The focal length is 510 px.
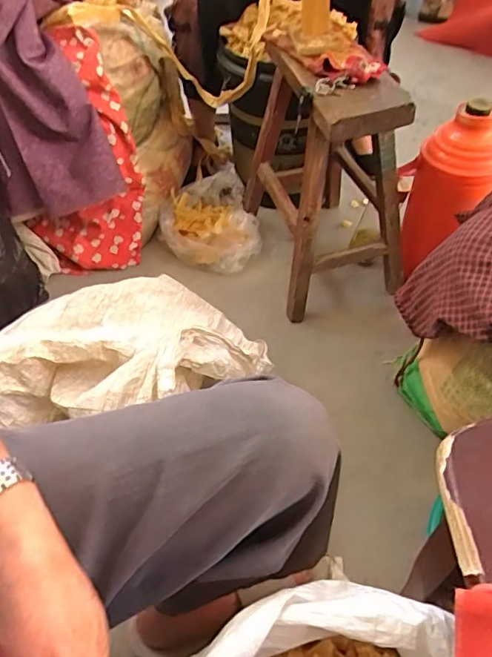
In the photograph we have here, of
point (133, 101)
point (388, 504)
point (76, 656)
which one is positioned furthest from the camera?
point (133, 101)

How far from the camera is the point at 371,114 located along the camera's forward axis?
762 mm

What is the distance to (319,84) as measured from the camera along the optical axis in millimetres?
818

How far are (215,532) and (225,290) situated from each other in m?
0.811

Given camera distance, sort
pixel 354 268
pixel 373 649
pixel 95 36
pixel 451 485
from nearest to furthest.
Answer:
1. pixel 451 485
2. pixel 373 649
3. pixel 95 36
4. pixel 354 268

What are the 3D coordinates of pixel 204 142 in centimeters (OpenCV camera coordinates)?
(-11.1, -50.0, 137.2)

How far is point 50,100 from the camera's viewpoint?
100.6 cm

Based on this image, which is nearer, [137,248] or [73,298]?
[73,298]

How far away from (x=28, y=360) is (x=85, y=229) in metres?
0.628

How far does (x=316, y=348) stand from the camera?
1041 millimetres

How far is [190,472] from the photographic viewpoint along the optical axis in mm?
363

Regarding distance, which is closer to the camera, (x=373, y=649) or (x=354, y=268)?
(x=373, y=649)

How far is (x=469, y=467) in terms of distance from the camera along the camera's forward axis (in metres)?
0.378

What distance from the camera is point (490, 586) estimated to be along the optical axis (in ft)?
1.051

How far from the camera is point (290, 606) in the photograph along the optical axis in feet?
1.221

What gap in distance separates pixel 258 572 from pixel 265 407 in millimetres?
138

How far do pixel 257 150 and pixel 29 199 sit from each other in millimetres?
523

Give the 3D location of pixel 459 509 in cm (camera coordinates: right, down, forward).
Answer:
(15.0, 12.7, 35.8)

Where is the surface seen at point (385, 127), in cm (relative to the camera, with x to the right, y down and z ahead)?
(21.3, -30.7, 77.7)

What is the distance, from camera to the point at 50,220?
3.890ft

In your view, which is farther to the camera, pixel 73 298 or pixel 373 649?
pixel 73 298

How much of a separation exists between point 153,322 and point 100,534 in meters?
0.428

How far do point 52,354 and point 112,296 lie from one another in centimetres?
17.2
